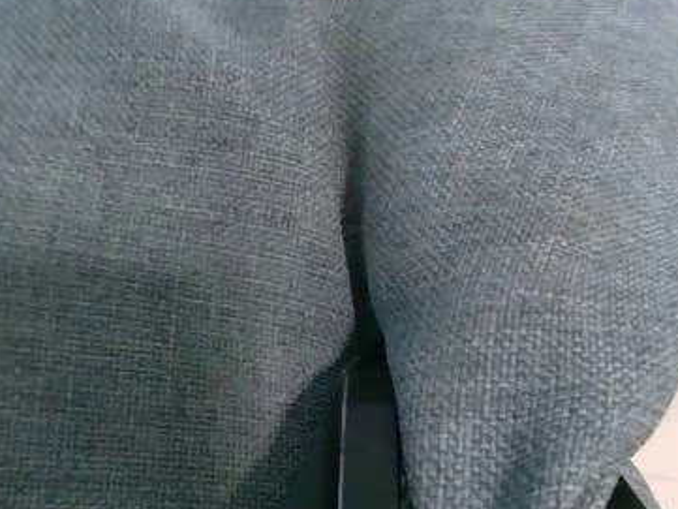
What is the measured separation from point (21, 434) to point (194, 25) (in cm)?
5.8

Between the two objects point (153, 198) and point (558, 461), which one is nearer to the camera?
point (558, 461)

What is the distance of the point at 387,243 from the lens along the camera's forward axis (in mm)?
95

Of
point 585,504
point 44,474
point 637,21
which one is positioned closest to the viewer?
point 585,504

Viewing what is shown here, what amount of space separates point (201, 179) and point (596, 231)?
0.049 metres

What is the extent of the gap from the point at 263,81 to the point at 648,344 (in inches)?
2.38

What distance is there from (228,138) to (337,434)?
0.043m

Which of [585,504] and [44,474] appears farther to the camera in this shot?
[44,474]

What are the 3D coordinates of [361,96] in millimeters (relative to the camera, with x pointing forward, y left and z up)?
(106, -3, 22)

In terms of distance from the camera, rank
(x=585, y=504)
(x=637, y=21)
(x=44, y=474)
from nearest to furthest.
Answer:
1. (x=585, y=504)
2. (x=44, y=474)
3. (x=637, y=21)

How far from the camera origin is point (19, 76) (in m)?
0.099

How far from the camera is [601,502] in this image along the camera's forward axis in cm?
6.7

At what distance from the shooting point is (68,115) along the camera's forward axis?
9.7 cm

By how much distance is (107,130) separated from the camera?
0.097 meters

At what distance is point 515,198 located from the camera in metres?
0.090

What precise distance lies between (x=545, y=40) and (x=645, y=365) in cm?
5.1

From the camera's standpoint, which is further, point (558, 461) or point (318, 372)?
point (318, 372)

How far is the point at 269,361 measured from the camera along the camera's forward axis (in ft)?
0.309

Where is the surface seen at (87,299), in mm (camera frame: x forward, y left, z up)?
(90, 29, -5)

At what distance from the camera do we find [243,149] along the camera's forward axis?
101 mm

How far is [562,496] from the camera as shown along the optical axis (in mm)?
65

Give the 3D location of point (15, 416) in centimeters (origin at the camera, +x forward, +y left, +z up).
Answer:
(8.6, 3.6, -1.8)
